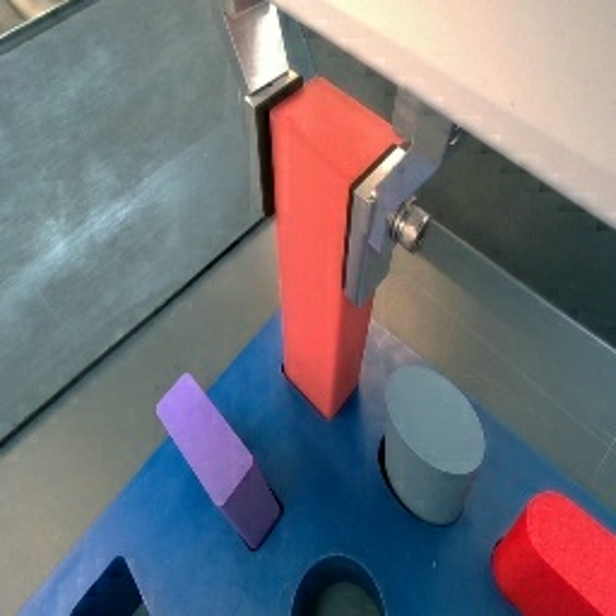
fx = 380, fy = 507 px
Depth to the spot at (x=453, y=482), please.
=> The spot at (x=453, y=482) sits about 145 millimeters away.
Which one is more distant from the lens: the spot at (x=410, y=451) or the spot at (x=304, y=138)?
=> I think the spot at (x=410, y=451).
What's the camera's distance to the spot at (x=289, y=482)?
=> The depth is 200 millimeters.
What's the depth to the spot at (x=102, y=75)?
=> It's about 337 millimeters away.
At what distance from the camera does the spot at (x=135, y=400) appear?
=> 304 millimeters from the camera.
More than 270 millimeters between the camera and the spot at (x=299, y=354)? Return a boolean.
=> false
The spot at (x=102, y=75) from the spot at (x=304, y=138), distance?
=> Straight line: 305 millimeters.
